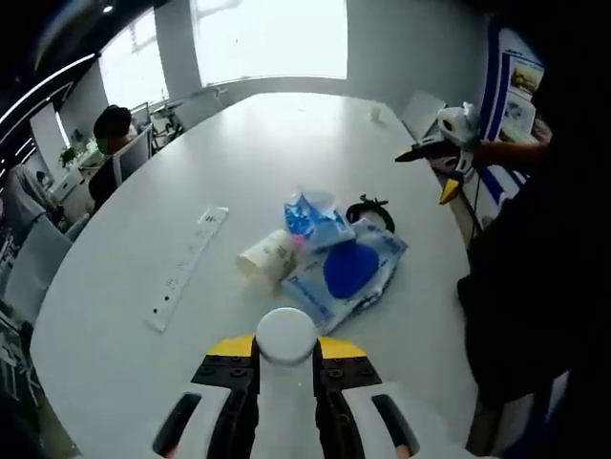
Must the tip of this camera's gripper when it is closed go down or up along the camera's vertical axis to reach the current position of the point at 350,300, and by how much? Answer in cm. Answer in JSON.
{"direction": "down", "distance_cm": 4.2}

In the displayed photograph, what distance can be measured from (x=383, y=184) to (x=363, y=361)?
51.4 centimetres

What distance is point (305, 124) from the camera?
78.3 centimetres

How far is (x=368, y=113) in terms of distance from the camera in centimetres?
90.7

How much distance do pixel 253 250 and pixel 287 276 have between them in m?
0.069

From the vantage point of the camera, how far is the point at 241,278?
0.355 metres

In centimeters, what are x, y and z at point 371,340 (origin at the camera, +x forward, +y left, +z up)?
(27.5, -11.5, -15.4)

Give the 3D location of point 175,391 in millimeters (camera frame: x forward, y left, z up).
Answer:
(227, 210, -256)

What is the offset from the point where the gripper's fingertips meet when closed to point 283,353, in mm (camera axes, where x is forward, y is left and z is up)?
(-30, 5, -7)

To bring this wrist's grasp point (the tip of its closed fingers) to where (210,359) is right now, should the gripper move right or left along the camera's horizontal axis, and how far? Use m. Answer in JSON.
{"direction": "left", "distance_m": 0.038}

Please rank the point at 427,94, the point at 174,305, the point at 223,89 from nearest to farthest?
the point at 174,305, the point at 427,94, the point at 223,89

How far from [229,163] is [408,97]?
6.631ft

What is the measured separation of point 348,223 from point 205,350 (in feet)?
1.133

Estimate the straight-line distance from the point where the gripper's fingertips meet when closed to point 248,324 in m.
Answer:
0.214

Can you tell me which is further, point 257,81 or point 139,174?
point 257,81

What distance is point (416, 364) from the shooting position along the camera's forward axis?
0.779ft

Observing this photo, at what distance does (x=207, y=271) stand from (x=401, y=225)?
42.1 cm

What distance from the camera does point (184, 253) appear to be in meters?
0.400

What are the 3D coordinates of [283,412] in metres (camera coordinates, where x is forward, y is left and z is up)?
(0.217, 0.022, -0.247)

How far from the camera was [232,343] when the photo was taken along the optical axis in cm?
9.4

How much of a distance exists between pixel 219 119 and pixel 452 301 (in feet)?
4.470

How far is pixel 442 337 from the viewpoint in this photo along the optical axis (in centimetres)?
25.5

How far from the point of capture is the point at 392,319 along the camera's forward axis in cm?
29.1

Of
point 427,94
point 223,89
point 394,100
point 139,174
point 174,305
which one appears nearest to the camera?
point 174,305

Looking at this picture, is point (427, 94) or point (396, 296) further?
point (427, 94)

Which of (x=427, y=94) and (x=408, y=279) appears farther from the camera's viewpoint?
(x=427, y=94)

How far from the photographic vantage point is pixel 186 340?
0.940 ft
